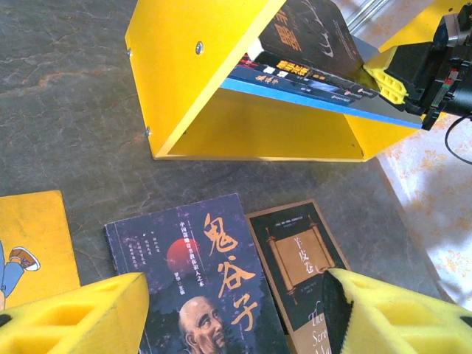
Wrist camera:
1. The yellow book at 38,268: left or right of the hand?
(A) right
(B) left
B
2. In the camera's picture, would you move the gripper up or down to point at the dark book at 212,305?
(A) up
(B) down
B
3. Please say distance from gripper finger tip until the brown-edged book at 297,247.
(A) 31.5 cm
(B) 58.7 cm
A
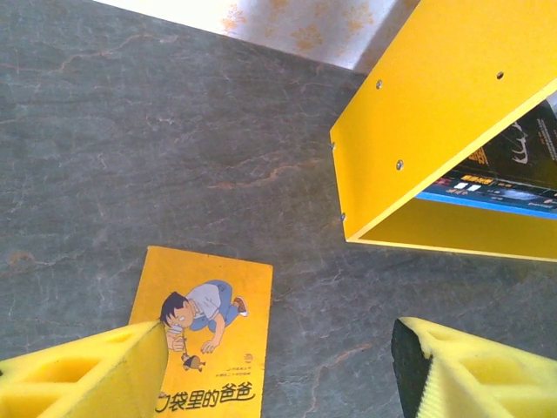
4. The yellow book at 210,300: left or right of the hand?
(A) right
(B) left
B
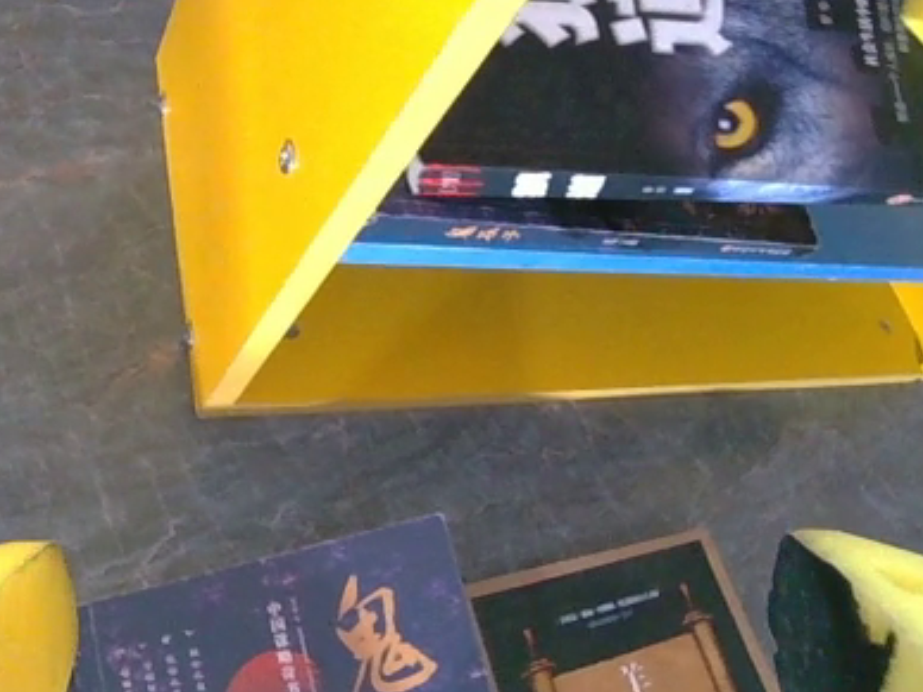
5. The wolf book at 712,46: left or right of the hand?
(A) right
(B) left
A
